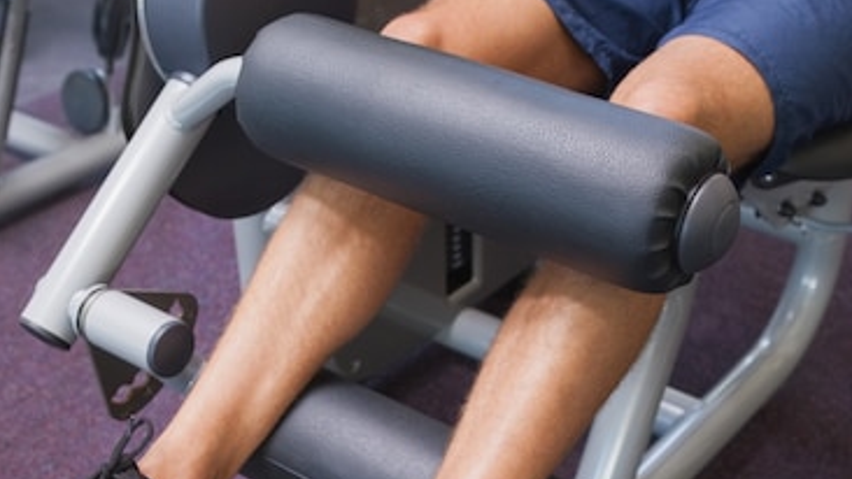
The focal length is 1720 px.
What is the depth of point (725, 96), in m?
1.748
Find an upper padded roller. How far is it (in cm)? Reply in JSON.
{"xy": [492, 149], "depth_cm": 153.9}
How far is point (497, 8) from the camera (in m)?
1.872
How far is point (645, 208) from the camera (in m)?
1.480
